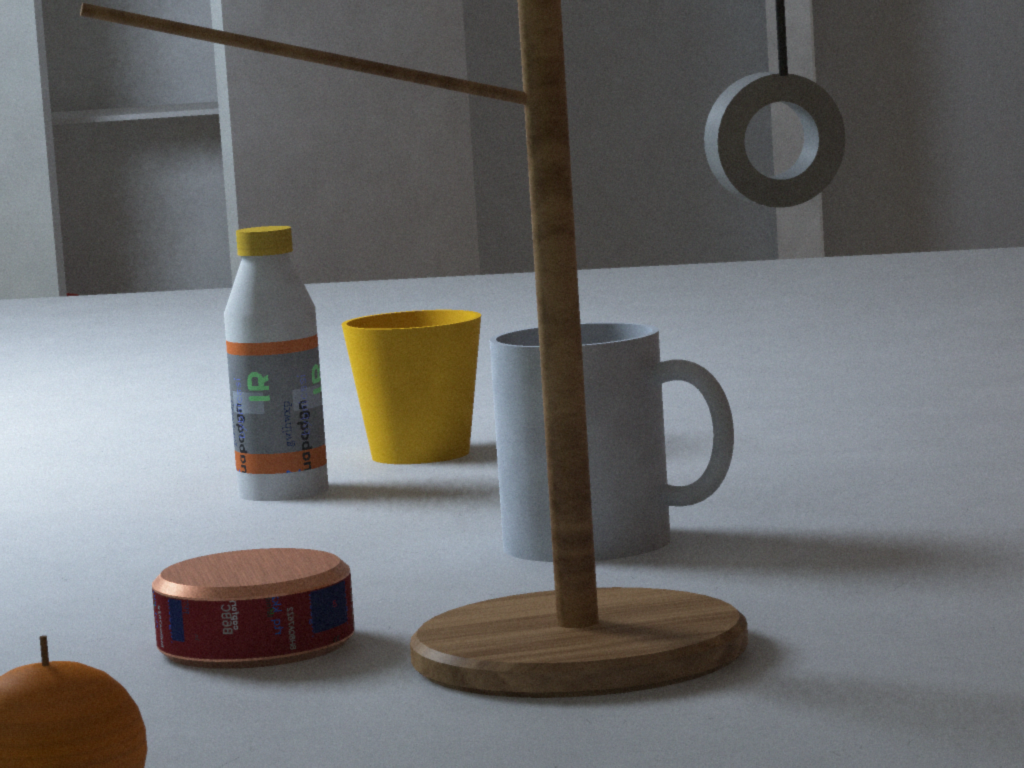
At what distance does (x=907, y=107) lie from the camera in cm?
409.4

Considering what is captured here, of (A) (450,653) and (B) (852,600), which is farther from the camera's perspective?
(B) (852,600)

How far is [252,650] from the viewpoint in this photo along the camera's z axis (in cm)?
125.7

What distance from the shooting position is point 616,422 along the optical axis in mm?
1425

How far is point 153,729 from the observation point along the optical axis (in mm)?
1172

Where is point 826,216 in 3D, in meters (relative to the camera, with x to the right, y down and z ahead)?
(0.428, -0.228, 4.110)

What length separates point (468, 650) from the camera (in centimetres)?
120.8

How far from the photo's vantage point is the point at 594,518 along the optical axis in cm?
142.8

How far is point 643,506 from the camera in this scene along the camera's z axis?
143.8cm

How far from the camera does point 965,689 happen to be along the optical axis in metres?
1.15

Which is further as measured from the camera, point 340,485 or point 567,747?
point 340,485

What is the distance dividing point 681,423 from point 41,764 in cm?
84.8

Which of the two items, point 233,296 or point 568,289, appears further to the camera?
point 233,296

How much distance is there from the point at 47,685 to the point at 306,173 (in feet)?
6.60

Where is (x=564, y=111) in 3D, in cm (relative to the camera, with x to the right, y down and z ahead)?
(2.1, -10.9, 120.8)

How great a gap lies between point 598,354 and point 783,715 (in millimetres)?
322

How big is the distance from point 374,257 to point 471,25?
102.1cm
